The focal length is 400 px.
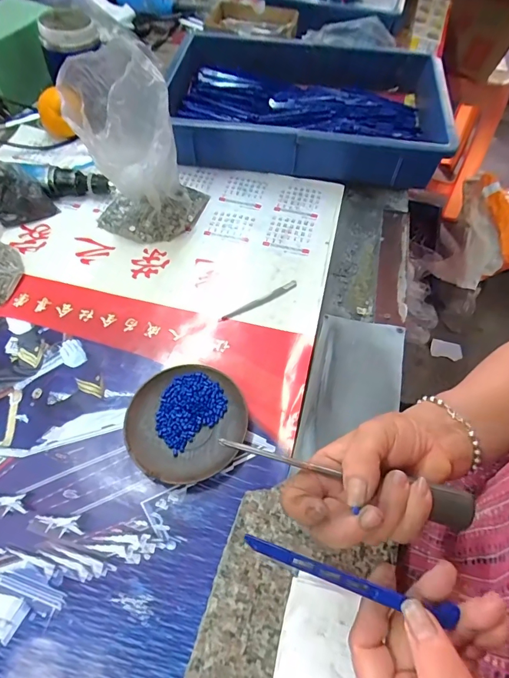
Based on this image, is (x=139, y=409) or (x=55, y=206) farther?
(x=55, y=206)

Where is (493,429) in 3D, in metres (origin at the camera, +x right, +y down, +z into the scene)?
(0.187, 0.071, 0.311)

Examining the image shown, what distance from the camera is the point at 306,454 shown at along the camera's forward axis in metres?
0.381

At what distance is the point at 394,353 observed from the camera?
0.442 meters

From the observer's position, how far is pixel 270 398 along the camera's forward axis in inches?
16.26

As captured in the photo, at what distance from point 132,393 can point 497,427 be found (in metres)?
0.333

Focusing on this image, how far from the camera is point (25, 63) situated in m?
0.667

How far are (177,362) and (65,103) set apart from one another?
29.5 centimetres

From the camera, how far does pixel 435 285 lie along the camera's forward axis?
1256mm

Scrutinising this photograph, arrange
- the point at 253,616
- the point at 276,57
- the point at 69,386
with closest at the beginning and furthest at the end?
the point at 253,616 → the point at 69,386 → the point at 276,57

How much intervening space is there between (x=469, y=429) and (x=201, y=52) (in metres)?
0.728

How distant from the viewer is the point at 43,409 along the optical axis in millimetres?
402

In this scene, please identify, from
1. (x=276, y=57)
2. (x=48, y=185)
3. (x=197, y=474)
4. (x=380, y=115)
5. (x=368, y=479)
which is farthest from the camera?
(x=276, y=57)

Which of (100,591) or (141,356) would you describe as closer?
(100,591)

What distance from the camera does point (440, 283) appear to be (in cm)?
124.6

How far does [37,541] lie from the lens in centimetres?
33.9

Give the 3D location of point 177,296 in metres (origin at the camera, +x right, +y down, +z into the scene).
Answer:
(-0.093, -0.052, 0.482)

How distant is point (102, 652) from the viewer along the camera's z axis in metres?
0.301

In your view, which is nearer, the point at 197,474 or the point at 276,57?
the point at 197,474

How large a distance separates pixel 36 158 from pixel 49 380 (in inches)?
15.61

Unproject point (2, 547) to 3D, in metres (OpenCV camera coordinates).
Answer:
(-0.214, 0.177, 0.337)

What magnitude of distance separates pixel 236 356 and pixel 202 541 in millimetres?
185

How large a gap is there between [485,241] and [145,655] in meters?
1.410
